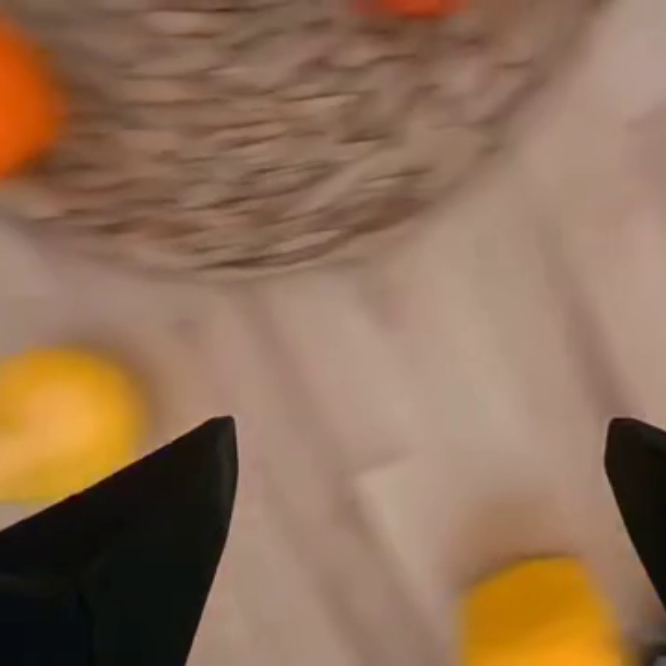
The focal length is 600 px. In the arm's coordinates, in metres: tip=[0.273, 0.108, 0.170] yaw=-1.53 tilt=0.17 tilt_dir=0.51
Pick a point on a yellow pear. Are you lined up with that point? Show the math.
Yellow pear: at (49, 426)
Spot straight below the gripper: (428, 294)
Error right in the image ≈ -0.153 m
Error up in the image ≈ -0.046 m
Image right, in the arm's axes = (cos(yaw), sin(yaw)) = (cos(-1.53), sin(-1.53)) = (0.041, -0.999)
Image up, in the arm's axes = (-sin(yaw), cos(yaw)) = (0.999, 0.041)
Move = error right × image right + error up × image up = -0.153 × (0.041, -0.999) + (-0.046) × (0.999, 0.041) = (-0.052, 0.151) m
Goal = tip + move = (0.273, 0.108) + (-0.052, 0.151) = (0.221, 0.259) m
Length of the move = √((-0.052)² + 0.151²) = 0.160 m
Lined up (within 0.02 m)? 0.160 ≥ 0.02, so no
